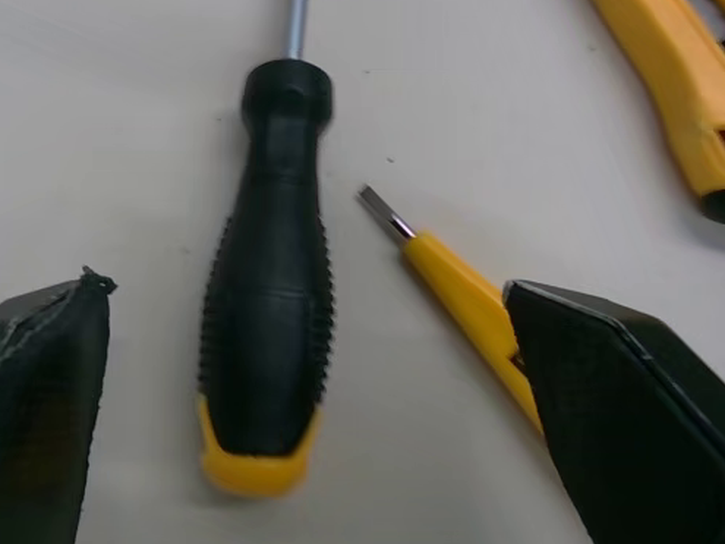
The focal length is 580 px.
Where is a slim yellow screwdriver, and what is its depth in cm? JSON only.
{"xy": [470, 296], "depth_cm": 11.9}
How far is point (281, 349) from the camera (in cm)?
10.6
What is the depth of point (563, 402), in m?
0.08
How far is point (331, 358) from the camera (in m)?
0.12
